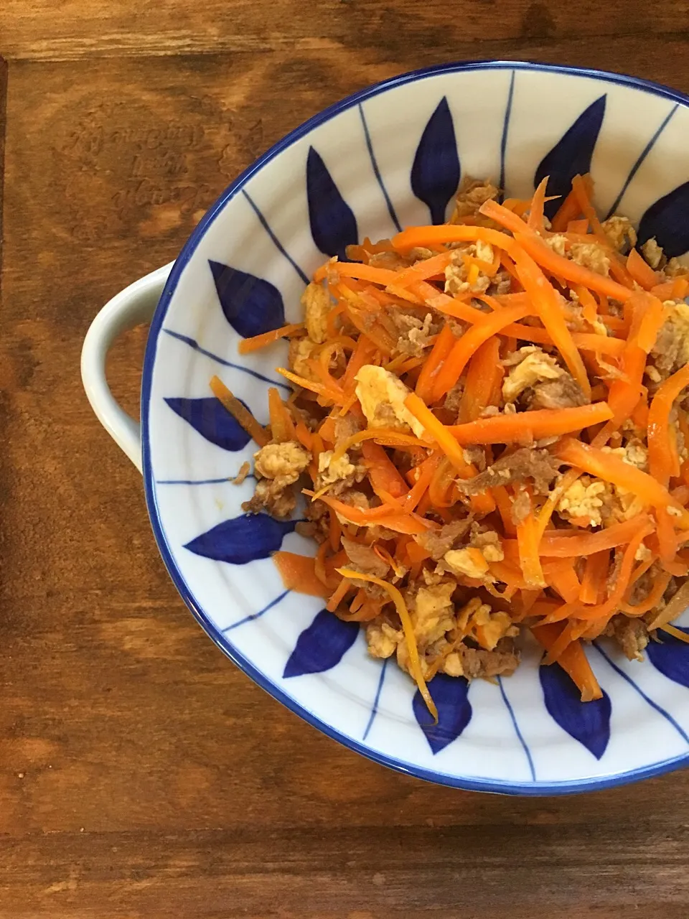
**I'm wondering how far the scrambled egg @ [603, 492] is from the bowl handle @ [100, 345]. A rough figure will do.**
Roughly 6 inches

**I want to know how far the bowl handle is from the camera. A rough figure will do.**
Roughly 12 inches

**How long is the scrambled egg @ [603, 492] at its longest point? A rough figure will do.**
Roughly 1 inch

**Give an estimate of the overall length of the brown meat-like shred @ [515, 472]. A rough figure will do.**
Roughly 1 inch

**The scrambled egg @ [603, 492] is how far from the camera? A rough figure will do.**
Roughly 12 inches

